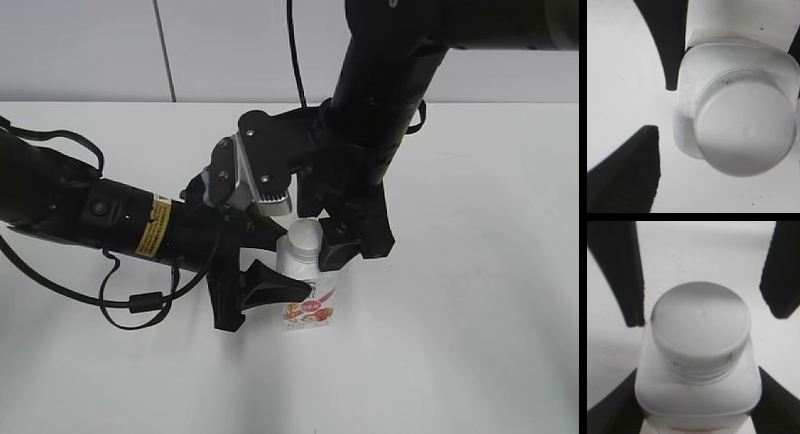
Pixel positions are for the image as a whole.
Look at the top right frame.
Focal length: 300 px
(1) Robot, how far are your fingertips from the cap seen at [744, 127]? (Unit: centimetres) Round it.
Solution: Roughly 1 cm.
